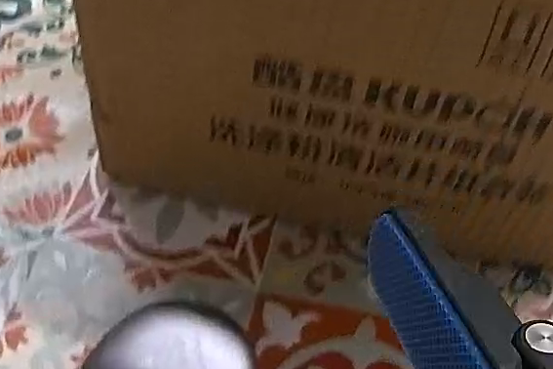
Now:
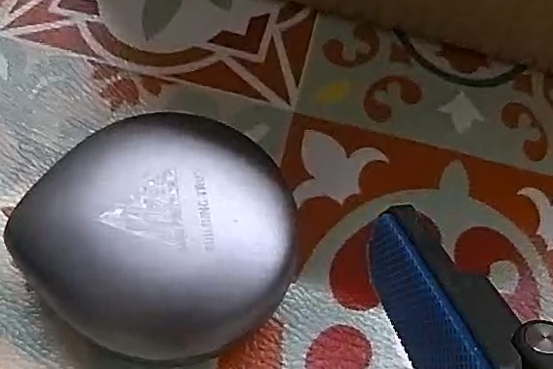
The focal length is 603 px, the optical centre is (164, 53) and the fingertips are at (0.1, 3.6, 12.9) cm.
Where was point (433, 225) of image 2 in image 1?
[349, 360]
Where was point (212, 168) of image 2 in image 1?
[204, 330]
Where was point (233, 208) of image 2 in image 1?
[217, 352]
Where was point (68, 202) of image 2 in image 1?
[116, 352]
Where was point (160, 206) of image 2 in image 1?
[172, 350]
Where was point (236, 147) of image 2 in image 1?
[219, 319]
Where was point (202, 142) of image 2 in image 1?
[198, 315]
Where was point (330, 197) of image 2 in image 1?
[280, 345]
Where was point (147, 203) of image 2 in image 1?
[164, 348]
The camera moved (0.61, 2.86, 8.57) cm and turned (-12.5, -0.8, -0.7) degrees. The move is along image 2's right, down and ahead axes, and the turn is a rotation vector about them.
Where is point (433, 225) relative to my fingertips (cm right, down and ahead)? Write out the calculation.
Same point in image 1: (349, 360)
Lens distortion: large, but it mostly cancels out here
Corrected for the turn = (349, 360) rotated by (12.5, 0.8, 0.7) degrees = (340, 212)
Shift in x = 340 − 433 = -93 px
Pixels from centre = 340 − 164 = 176 px
Depth = (focal length × move right − pixels from centre × move ahead) ÷ shift = (603 × 0.61 − 176 × 8.57) ÷ (-93) = (367.83 − 1508.32) ÷ (-93) = -1140.49 ÷ (-93) = 12.3 cm
Right of the camera ≈ 6.1 cm
Down from the camera ≈ 3.9 cm
Offset = (right, down, depth) − fingertips = (6.1, 3.9, 12.3) − (0.1, 3.6, 12.9) = (6.0, 0.3, -0.6) cm
Would the fingertips close on that exact spot? no
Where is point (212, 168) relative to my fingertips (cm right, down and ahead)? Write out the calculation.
Same point in image 1: (204, 330)
Lens distortion: too large to triangulate
Depth ≈ 11.8 cm
Right of the camera = (x − centre x) × depth ÷ focal length = (212 − 164) × 11.8 ÷ 603 = 0.9 cm
Down from the camera = (y − centre y) × depth ÷ focal length = (168 − 53) × 11.8 ÷ 603 = 2.3 cm
Offset = (right, down, depth) − fingertips = (0.9, 2.3, 11.8) − (0.1, 3.6, 12.9) = (0.8, -1.3, -1.1) cm
Would the fingertips close on that exact spot? maybe
